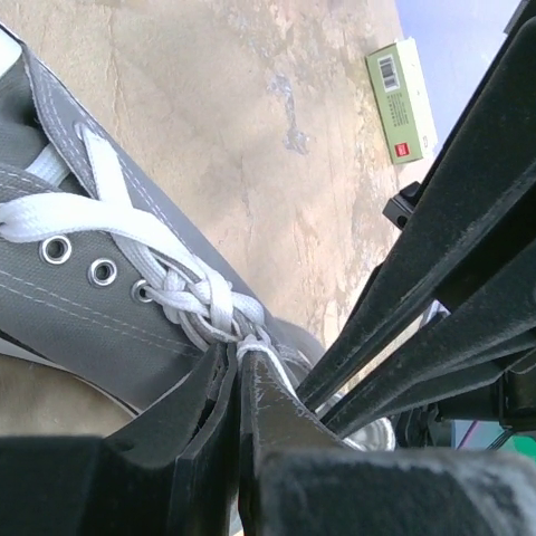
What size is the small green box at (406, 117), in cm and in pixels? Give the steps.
Actual size ≈ 11.3 cm
Opposite edges: (388, 45), (417, 159)
Size in pixels = √((417 - 388)² + (159 - 45)²) = 118 px
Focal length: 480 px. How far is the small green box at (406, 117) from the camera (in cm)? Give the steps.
Depth = focal length × actual size / size in pixels = 480 × 11.3 / 118 = 46.0 cm
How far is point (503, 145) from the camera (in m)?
0.110
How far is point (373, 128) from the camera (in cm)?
46.4
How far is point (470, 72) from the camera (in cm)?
59.2
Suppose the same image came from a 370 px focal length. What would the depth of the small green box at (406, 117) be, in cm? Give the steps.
Depth = focal length × actual size / size in pixels = 370 × 11.3 / 118 = 35.4 cm
